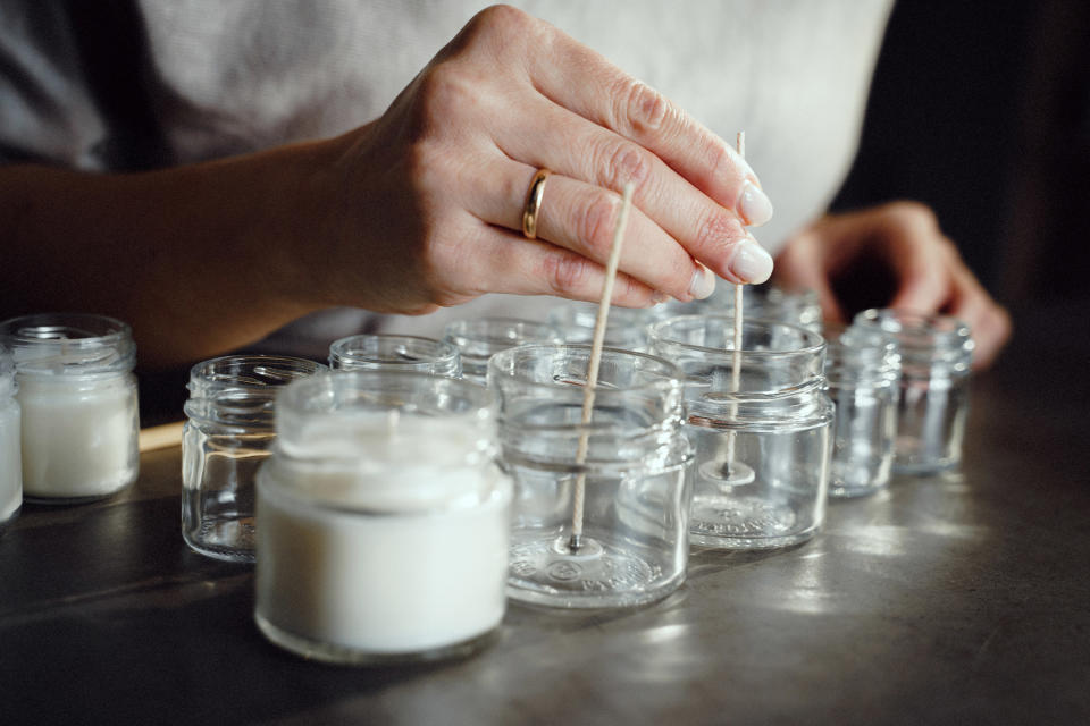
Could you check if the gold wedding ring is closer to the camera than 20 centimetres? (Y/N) N
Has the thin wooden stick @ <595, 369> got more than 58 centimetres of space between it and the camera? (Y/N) N
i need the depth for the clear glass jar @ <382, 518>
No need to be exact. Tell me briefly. The depth is 39 centimetres.
